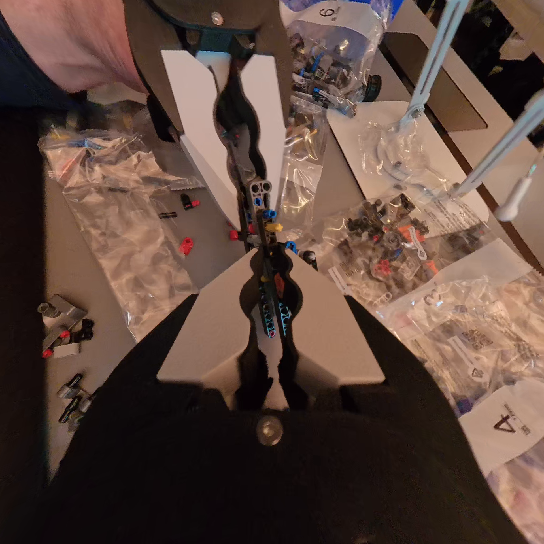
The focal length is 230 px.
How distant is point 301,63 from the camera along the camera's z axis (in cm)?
31.6

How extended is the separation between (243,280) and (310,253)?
0.209ft

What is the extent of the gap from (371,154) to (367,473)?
0.34 meters

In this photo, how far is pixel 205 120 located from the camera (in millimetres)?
134

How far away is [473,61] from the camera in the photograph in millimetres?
1429

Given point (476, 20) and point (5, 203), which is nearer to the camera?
point (5, 203)

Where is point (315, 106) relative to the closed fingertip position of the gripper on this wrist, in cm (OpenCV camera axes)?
(5.7, -20.3, 14.9)

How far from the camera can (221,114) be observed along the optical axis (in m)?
0.17

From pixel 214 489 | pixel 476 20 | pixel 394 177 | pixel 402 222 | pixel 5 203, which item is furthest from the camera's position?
pixel 476 20

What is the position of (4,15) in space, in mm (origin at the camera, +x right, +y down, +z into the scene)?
(-194, -186, 166)

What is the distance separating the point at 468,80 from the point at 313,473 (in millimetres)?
645

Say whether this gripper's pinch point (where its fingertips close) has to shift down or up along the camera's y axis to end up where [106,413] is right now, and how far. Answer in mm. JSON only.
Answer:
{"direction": "down", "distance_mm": 49}

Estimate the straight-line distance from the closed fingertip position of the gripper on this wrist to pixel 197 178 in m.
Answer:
0.14

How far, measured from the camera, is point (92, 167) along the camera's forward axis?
0.618 ft

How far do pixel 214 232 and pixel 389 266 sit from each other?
182 millimetres

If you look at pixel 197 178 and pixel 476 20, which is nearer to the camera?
pixel 197 178

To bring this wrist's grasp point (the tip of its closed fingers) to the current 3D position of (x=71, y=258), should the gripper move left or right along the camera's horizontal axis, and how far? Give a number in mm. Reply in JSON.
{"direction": "left", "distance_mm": 173}

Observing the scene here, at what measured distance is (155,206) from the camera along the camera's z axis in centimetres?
22.2

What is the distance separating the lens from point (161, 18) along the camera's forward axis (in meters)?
0.12

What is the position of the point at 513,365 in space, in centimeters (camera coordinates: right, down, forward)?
(20.9, 8.1, 19.7)

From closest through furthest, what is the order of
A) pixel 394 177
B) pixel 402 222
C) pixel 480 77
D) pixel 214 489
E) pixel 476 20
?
pixel 214 489 < pixel 402 222 < pixel 394 177 < pixel 480 77 < pixel 476 20

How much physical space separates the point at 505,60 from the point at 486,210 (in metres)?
2.05

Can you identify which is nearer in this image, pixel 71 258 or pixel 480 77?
pixel 71 258

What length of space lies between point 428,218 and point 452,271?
6.3 centimetres

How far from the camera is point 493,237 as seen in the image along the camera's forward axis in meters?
0.24

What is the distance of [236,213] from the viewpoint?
154 millimetres

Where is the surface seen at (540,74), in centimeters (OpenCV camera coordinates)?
(148.8, -109.1, 126.3)
